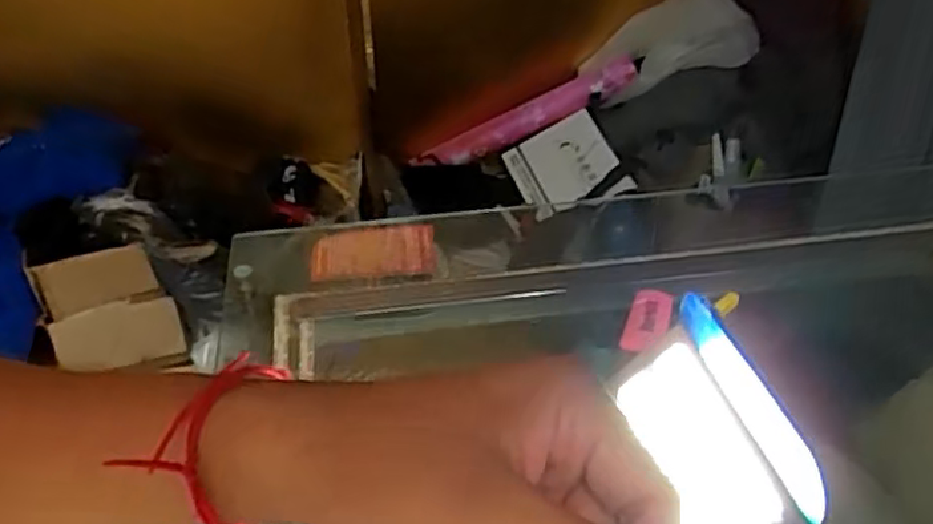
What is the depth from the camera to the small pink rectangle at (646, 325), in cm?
78.9
